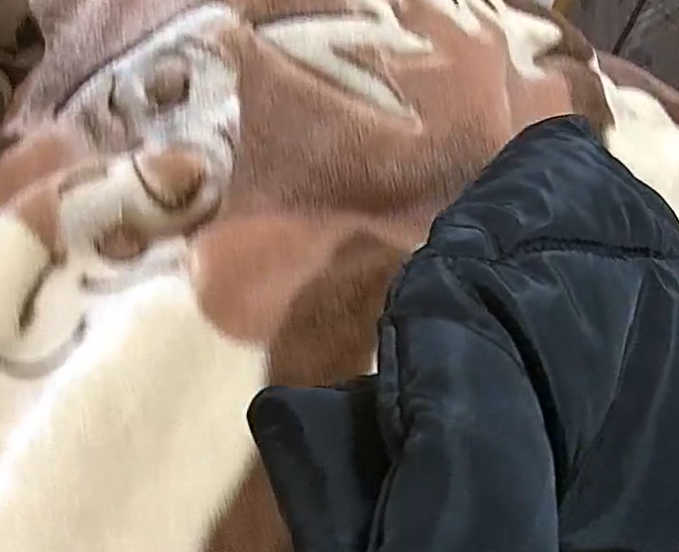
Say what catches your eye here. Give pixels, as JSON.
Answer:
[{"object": "black quilted puffer jacket", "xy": [646, 398]}]

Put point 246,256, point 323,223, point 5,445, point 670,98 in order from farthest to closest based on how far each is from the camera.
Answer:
point 670,98 > point 323,223 > point 246,256 > point 5,445

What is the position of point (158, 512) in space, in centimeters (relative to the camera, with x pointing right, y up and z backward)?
(-8.8, -10.6, -26.0)

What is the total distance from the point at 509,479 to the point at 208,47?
1.249 ft

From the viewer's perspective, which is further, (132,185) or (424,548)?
(132,185)

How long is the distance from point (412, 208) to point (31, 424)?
30.4 centimetres

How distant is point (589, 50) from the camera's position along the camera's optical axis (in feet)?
2.366

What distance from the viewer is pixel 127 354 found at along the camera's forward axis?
30.5 centimetres

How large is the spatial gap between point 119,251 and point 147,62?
139 mm

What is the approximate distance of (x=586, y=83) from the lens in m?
0.533

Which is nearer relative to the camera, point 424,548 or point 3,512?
point 424,548

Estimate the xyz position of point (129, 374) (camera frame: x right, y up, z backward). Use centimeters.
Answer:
(-10.9, -4.7, -29.9)

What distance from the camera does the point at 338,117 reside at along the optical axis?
430 millimetres

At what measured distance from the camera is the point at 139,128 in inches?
15.89

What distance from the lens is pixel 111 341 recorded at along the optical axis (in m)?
0.308

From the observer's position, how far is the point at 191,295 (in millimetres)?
349

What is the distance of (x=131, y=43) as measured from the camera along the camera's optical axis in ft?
1.371

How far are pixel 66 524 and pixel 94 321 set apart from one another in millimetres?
120
